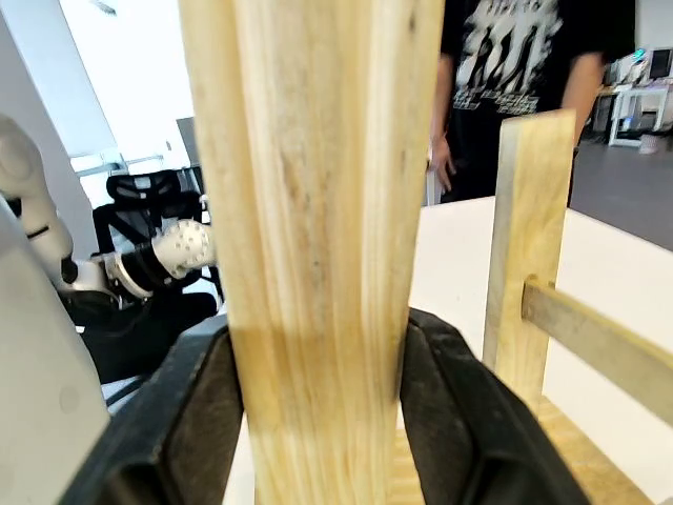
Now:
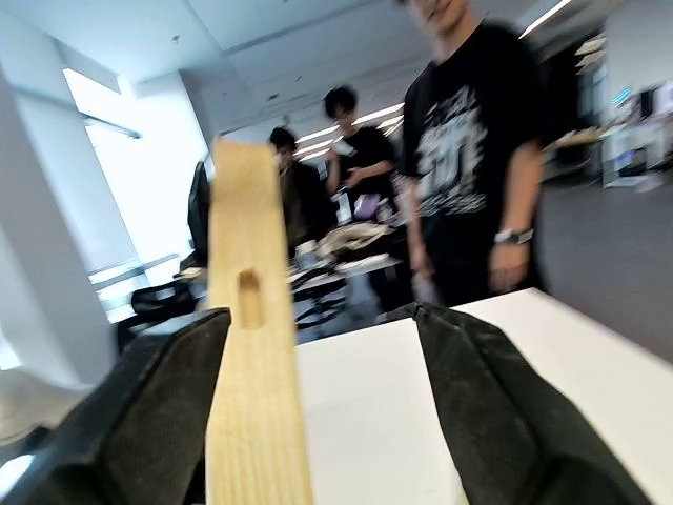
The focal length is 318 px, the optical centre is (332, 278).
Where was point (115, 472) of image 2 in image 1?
on the gripper
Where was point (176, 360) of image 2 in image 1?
on the gripper
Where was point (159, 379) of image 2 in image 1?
on the gripper
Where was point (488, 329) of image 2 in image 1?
on the gripper
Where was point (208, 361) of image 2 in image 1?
on the gripper
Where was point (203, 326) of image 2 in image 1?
on the gripper
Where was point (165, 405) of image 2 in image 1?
on the gripper
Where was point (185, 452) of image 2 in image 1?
on the gripper
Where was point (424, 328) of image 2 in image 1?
on the gripper
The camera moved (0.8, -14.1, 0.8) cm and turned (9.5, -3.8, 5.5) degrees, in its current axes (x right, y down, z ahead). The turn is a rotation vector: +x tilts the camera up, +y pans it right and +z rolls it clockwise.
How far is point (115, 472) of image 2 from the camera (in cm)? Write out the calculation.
In image 1: it moves with the camera, so can't triangulate
Depth ≈ 5.3 cm
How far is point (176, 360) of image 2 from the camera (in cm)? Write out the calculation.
In image 1: it moves with the camera, so can't triangulate
Depth ≈ 6.7 cm
